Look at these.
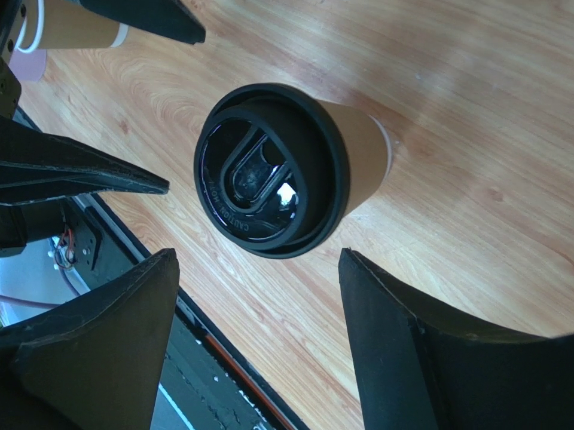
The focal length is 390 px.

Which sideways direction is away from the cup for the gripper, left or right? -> right
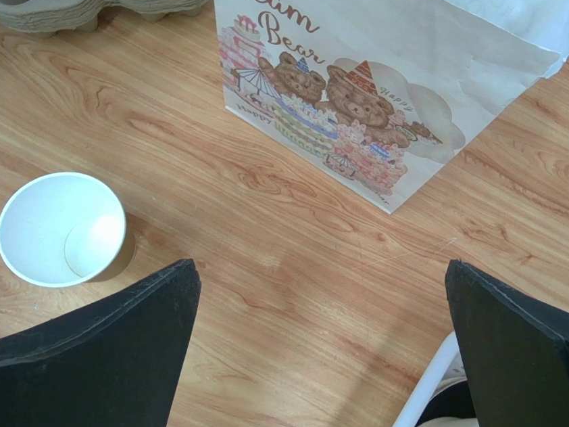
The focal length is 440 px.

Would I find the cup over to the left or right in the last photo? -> left
